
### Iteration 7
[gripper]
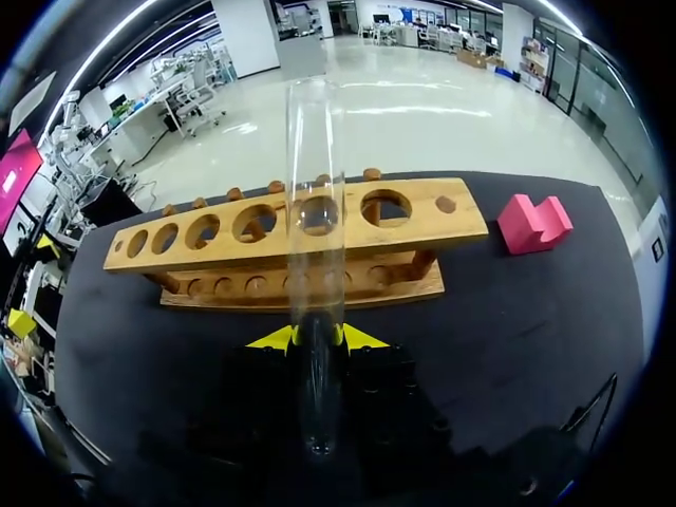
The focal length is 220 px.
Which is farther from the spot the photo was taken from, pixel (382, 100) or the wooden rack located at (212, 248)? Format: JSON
{"result": "pixel (382, 100)"}

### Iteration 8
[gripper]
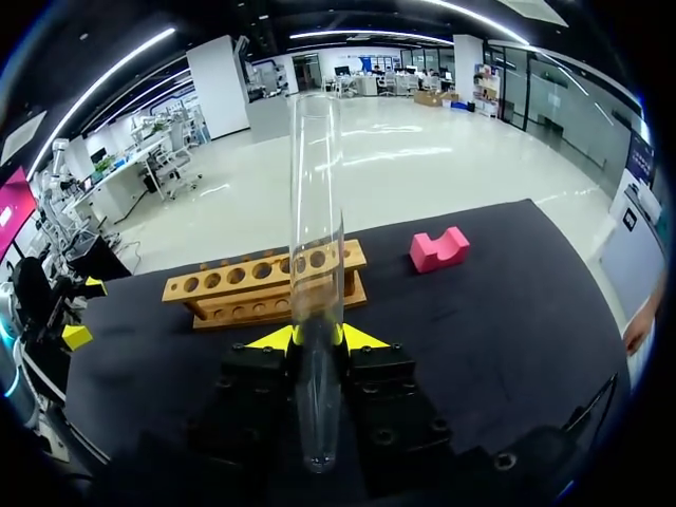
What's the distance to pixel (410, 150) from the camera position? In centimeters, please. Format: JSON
{"result_cm": 252.8}
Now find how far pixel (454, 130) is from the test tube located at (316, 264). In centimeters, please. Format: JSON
{"result_cm": 432.3}
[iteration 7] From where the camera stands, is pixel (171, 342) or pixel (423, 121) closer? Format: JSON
{"result": "pixel (171, 342)"}
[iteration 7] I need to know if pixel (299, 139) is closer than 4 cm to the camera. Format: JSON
{"result": false}
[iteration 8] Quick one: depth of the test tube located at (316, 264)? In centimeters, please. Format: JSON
{"result_cm": 9.6}
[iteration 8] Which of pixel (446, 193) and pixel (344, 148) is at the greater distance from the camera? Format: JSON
{"result": "pixel (344, 148)"}
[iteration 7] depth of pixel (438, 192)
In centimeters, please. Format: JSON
{"result_cm": 9.1}
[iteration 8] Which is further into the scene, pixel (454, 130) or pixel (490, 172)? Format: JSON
{"result": "pixel (454, 130)"}
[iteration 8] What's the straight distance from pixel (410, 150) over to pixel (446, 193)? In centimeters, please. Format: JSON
{"result_cm": 103.5}
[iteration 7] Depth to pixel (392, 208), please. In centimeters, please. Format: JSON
{"result_cm": 19.3}
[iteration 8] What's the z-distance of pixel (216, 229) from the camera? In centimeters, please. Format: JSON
{"result_cm": 179.1}
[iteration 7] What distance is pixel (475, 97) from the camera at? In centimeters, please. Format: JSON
{"result_cm": 200.5}
